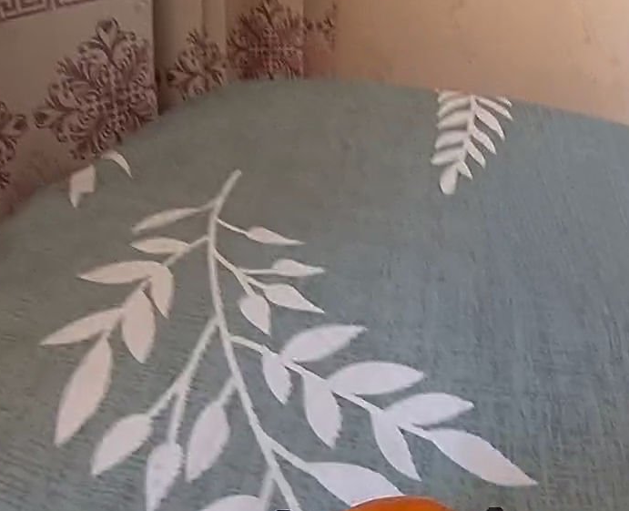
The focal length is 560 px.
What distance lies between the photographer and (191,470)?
0.183 metres

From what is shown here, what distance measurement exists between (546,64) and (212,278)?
36.57 inches

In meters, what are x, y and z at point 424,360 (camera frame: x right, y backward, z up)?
(0.046, -0.229, -0.044)

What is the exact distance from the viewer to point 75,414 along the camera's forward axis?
0.199 m

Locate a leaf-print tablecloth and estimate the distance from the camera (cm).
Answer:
[486,346], 23.6 cm

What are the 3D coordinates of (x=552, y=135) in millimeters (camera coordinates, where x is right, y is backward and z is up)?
(191, -431, 107)

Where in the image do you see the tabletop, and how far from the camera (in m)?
[577, 346], 0.236 m

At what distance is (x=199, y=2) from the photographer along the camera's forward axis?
0.536 meters

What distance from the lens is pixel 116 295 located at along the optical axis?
0.847 ft

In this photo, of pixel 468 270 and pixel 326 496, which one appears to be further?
pixel 468 270

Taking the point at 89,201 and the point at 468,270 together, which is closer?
the point at 468,270

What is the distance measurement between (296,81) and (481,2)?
2.046 feet

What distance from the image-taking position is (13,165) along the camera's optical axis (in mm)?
445

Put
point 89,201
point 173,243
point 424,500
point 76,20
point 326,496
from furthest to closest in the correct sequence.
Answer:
point 76,20 → point 89,201 → point 173,243 → point 326,496 → point 424,500

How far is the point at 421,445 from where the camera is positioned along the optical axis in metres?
0.191

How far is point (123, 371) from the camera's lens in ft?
0.721

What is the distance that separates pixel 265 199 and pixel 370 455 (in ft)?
0.655

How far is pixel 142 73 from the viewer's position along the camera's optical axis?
49.6 cm

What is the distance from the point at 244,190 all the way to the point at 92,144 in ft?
0.692
